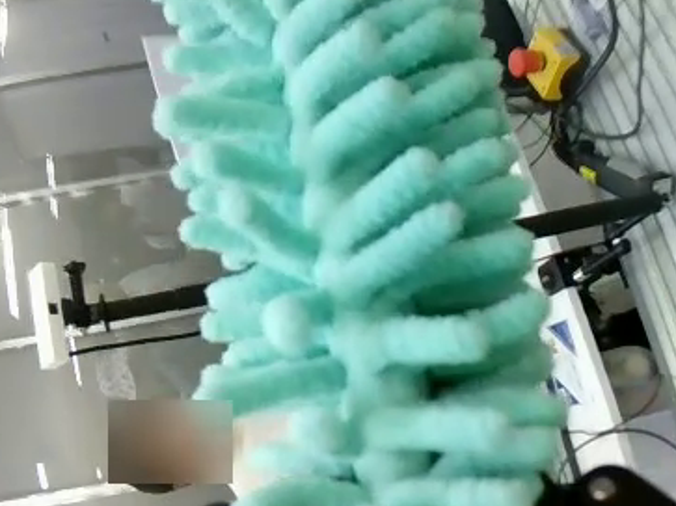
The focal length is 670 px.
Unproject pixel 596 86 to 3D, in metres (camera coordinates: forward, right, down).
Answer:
(0.859, 0.358, -0.230)

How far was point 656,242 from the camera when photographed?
2.655ft

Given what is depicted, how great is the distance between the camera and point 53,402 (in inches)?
96.91

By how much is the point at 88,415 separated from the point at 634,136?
2.301 m

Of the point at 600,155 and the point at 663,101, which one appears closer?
the point at 663,101

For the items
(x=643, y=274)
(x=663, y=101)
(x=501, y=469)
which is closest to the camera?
(x=501, y=469)

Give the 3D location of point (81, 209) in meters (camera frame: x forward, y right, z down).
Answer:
(2.759, -1.119, -0.177)

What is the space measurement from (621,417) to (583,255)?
0.226 metres

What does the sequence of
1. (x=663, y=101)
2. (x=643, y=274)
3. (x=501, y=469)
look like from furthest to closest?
(x=643, y=274) → (x=663, y=101) → (x=501, y=469)

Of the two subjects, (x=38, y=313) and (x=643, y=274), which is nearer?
(x=38, y=313)

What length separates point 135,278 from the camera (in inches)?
106.57

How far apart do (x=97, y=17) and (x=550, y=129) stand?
2774mm

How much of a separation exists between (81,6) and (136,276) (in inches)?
57.21

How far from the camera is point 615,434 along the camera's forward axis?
2.614 ft

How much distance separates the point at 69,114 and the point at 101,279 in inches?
32.22

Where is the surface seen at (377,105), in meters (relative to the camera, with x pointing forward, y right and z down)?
(0.097, 0.006, -0.022)

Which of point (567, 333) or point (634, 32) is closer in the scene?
point (634, 32)

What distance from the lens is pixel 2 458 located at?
2.347 metres

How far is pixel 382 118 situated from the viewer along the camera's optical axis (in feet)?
0.321

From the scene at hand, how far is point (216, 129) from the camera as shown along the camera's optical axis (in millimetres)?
110

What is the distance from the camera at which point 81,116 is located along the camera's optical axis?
2898 millimetres

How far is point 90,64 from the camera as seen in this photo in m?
2.983

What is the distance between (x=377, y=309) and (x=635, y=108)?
0.812m
